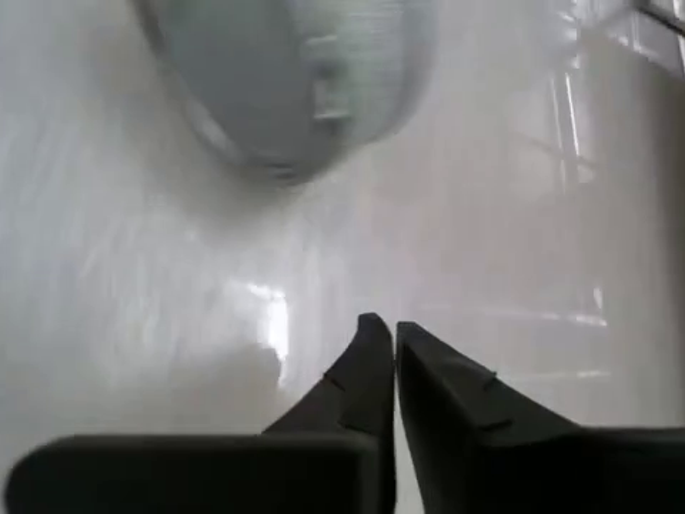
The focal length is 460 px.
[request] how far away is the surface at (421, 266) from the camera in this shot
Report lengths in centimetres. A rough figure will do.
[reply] 18
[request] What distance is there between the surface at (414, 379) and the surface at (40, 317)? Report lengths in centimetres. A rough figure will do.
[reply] 10
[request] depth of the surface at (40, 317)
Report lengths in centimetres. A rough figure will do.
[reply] 13
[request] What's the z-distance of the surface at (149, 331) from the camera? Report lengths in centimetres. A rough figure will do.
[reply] 14
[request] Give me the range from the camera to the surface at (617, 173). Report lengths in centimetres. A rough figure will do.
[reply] 25
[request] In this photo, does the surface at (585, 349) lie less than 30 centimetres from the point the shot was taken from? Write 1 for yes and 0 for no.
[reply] 1
